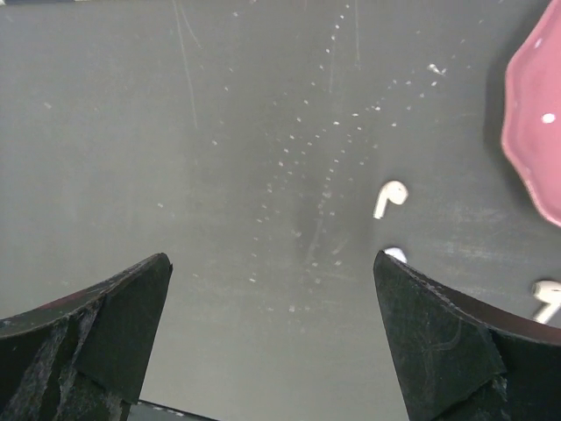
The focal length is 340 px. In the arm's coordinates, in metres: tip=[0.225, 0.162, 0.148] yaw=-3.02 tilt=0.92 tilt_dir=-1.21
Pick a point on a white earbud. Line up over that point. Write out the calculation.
White earbud: at (394, 192)
Spot straight below the gripper: (322, 241)
Offset right in the image ~ 0.055 m
Offset up in the image ~ 0.038 m
Image right, in the arm's axes = (cos(yaw), sin(yaw)) = (cos(-3.02), sin(-3.02)) = (-0.993, -0.121)
Image up, in the arm's axes = (-sin(yaw), cos(yaw)) = (0.121, -0.993)
Move = offset right * image right + offset up * image up = 0.055 * (-0.993, -0.121) + 0.038 * (0.121, -0.993) = (-0.050, -0.044) m
New position = tip + move = (0.225, 0.162) + (-0.050, -0.044) = (0.175, 0.118) m
Length of the move = sqrt((-0.050)**2 + (-0.044)**2) = 0.067 m
Lined up already (within 0.02 m)? 0.067 >= 0.02, so no
